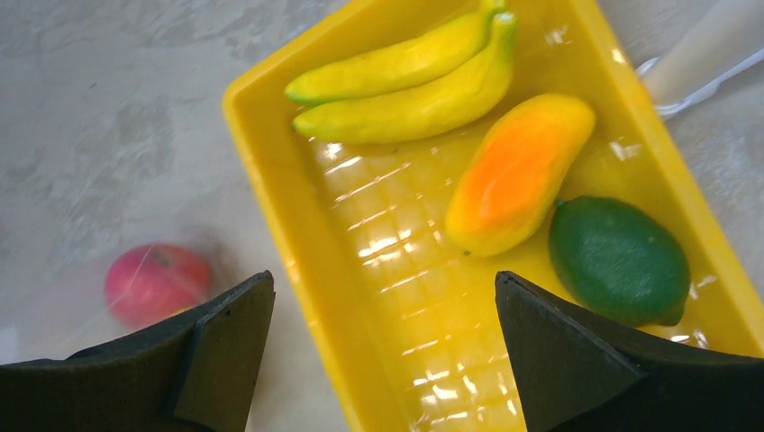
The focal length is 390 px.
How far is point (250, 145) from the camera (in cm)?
28.4
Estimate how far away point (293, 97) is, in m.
0.287
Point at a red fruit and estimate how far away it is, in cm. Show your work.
Pixel: (158, 278)
Edge pixels: (106, 301), (204, 260)
Size in pixels = √((204 − 106)² + (301 − 260)²) = 106 px
Physical size ≈ 8.7 cm
Depth = focal length × physical size / size in pixels = 390 × 8.7 / 106 = 32.0 cm
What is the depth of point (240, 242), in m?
0.361
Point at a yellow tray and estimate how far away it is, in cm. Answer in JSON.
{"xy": [396, 296], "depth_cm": 31.3}
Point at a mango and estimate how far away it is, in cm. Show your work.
Pixel: (510, 182)
Edge pixels: (472, 253), (559, 95)
Size in pixels = √((559 − 472)² + (253 − 95)²) = 180 px
Physical size ≈ 11.1 cm
Depth = focal length × physical size / size in pixels = 390 × 11.1 / 180 = 24.1 cm
